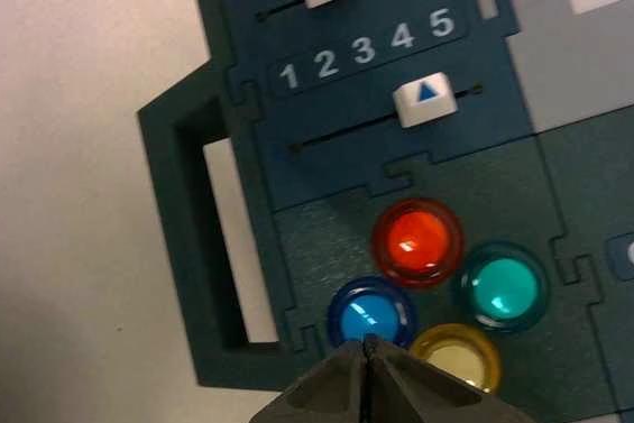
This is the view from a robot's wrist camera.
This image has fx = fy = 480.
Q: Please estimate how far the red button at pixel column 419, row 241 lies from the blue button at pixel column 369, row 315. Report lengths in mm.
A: 30
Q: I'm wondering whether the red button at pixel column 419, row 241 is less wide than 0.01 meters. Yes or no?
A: no
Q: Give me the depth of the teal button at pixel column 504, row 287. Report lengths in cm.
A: 15.7
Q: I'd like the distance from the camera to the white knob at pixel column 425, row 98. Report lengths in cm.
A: 15.9
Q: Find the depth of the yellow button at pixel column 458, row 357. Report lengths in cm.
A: 16.0
